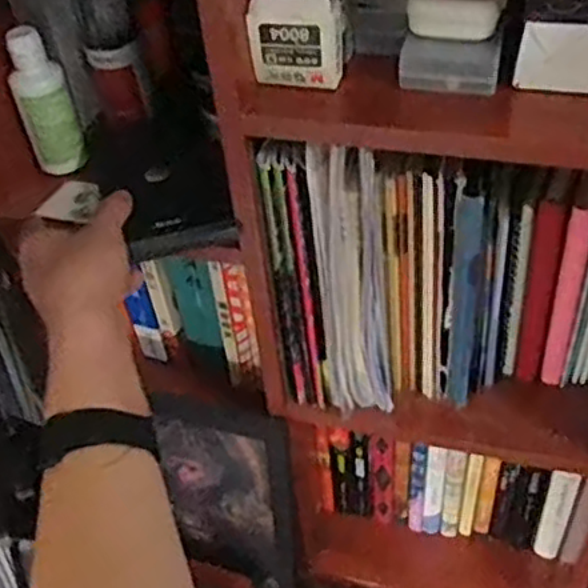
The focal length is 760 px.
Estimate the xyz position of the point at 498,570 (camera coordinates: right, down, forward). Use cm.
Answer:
(24.5, 33.0, 91.9)

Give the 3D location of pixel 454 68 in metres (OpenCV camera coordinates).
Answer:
(0.103, -0.145, 0.479)

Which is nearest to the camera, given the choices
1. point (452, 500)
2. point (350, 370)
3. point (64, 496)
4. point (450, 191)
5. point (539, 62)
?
point (64, 496)

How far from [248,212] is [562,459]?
0.352m

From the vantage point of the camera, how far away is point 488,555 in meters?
0.932

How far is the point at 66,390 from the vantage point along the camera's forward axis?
17.54 inches

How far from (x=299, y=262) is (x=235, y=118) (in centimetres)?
13.6

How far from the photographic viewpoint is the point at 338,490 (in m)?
0.942

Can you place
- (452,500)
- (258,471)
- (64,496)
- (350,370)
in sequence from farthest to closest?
(452,500) → (258,471) → (350,370) → (64,496)

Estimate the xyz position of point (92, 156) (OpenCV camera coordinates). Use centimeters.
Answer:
(-18.0, -12.3, 67.3)

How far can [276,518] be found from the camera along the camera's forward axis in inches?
32.16

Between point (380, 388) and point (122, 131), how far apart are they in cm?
32.7

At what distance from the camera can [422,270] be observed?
0.603 meters

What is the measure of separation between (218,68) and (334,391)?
331 millimetres

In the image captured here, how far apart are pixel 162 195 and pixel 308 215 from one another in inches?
8.28

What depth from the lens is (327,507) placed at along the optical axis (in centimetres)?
96.9

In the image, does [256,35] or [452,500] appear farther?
[452,500]

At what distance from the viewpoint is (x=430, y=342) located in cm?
65.7

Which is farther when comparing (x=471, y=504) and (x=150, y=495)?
(x=471, y=504)

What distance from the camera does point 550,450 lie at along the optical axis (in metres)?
0.661

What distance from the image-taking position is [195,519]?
0.874 meters

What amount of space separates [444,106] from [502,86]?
0.123 feet
